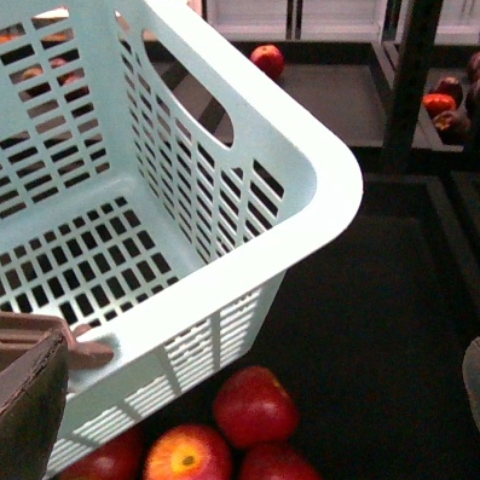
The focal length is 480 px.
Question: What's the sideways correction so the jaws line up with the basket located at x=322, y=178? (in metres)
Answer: Probably 0.029 m to the right.

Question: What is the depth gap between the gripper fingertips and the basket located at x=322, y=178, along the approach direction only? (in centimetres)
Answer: Approximately 10.0 cm.

